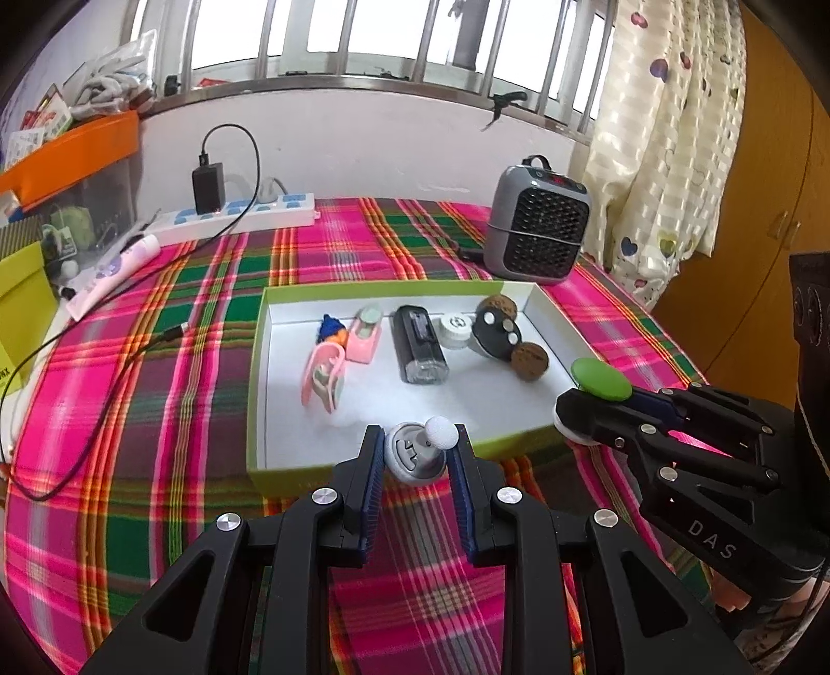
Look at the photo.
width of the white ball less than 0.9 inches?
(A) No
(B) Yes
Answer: B
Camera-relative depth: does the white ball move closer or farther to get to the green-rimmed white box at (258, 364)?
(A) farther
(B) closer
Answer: A
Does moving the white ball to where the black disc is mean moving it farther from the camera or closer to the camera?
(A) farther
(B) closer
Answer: A
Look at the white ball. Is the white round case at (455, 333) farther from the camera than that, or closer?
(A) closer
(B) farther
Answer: B
